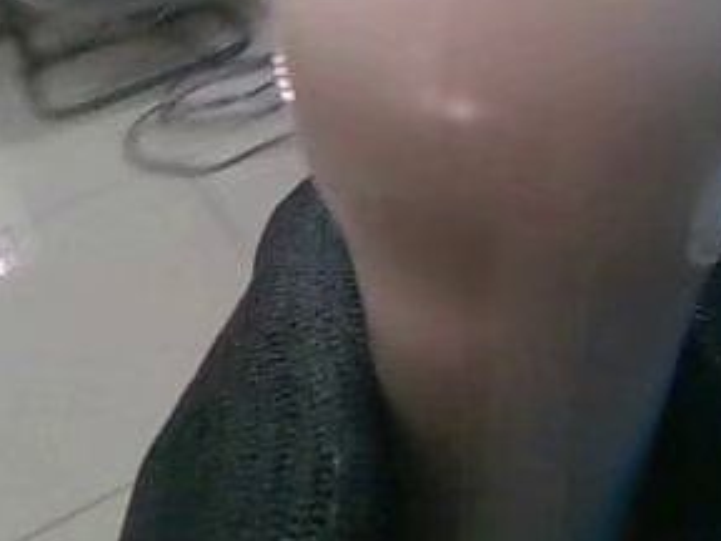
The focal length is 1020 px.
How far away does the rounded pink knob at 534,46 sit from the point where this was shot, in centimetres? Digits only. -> 6.1
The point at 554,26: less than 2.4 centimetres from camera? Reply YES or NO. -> NO
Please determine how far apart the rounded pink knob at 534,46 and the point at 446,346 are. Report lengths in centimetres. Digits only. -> 1.9
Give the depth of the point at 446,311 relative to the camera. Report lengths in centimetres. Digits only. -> 5.8
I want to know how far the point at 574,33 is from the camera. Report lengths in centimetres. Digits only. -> 6.1
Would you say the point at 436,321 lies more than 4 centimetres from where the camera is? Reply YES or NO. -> YES
